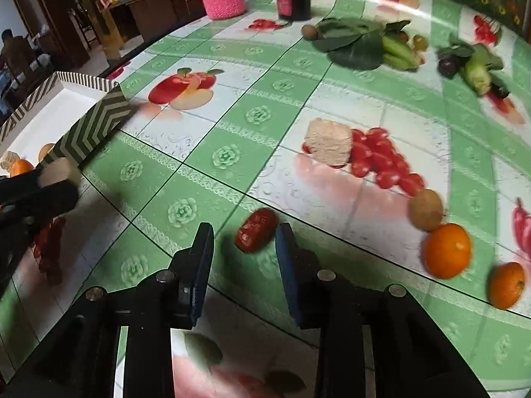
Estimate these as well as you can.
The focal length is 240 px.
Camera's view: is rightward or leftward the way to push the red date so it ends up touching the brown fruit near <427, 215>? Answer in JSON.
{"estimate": "rightward"}
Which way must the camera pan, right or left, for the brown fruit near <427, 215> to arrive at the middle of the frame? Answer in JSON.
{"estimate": "right"}
